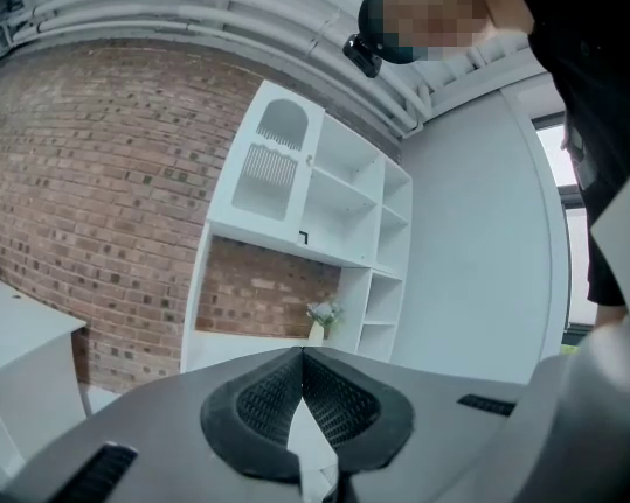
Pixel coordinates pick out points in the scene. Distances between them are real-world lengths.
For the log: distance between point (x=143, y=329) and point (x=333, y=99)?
About 193 centimetres
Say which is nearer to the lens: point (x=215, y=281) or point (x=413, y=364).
Point (x=215, y=281)
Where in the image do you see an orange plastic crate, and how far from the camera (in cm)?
I don't see the orange plastic crate anywhere in the frame.
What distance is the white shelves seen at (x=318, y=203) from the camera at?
About 94 centimetres
